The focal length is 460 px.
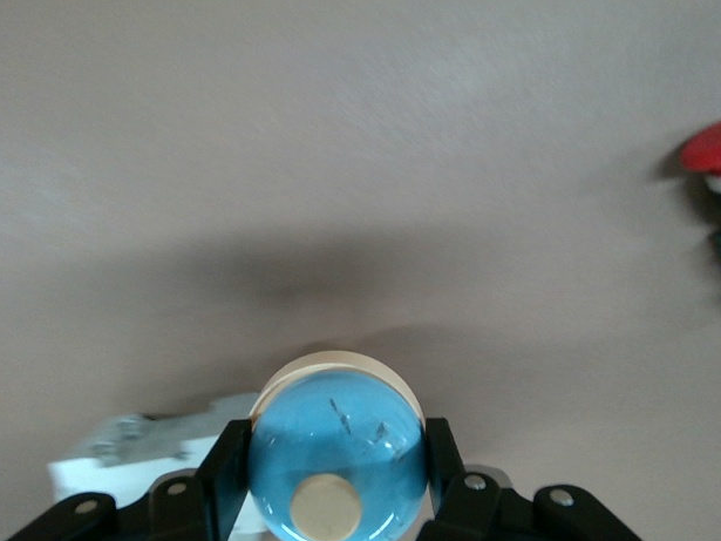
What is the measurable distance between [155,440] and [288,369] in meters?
0.073

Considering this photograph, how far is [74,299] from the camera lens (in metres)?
0.194

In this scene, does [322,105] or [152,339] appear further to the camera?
[152,339]

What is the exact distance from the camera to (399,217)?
184 millimetres

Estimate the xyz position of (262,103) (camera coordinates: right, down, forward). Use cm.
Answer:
(-3.8, -6.5, 17.7)

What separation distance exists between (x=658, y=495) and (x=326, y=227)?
0.635 feet

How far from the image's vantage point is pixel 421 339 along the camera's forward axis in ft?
0.632

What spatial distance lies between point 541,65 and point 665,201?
74 millimetres

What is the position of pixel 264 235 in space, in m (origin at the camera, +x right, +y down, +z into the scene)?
(-0.039, -0.014, 0.187)

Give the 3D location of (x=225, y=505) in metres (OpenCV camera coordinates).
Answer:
(-0.038, 0.065, 0.126)

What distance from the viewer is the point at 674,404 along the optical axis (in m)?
0.195

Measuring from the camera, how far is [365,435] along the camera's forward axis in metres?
0.131

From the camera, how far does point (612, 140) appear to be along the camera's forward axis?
0.573 feet

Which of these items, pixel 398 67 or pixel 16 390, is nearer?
pixel 398 67

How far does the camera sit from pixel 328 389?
138 millimetres

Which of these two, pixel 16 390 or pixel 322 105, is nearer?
pixel 322 105

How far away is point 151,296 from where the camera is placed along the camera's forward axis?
7.61 inches

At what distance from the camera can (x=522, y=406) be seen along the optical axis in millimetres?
196

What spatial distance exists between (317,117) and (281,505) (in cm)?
13.6

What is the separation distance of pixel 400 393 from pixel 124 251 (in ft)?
0.420
